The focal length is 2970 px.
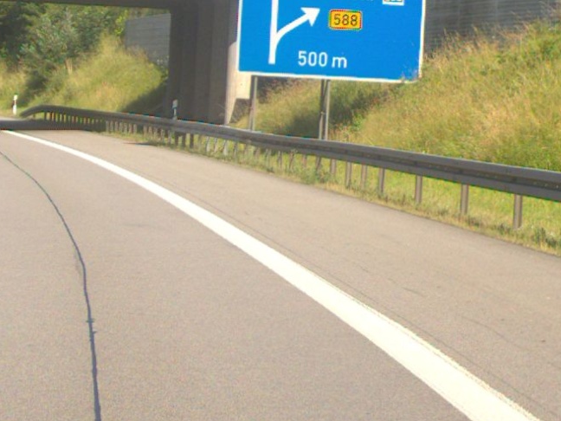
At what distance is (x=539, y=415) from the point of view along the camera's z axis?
14145 mm

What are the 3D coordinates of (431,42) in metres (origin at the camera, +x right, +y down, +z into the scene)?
(3.85, -4.25, 75.98)

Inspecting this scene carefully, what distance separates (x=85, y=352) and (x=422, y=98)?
184ft

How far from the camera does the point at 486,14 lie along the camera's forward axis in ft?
259

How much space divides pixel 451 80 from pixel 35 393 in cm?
5837

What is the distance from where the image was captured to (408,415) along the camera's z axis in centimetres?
1415

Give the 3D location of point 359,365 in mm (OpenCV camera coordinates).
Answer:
(441, 865, 16675)

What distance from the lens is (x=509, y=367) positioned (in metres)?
16.6

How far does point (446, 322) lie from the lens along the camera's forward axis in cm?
1951

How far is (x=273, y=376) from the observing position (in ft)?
52.8

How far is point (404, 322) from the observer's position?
19442mm

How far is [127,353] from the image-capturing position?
17.5 m

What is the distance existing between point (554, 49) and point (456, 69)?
7667 mm

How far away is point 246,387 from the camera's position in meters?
15.5

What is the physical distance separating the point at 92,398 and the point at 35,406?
0.47m

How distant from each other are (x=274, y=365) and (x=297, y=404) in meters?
2.18

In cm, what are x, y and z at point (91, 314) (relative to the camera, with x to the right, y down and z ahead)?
(-129, 71, 2026)
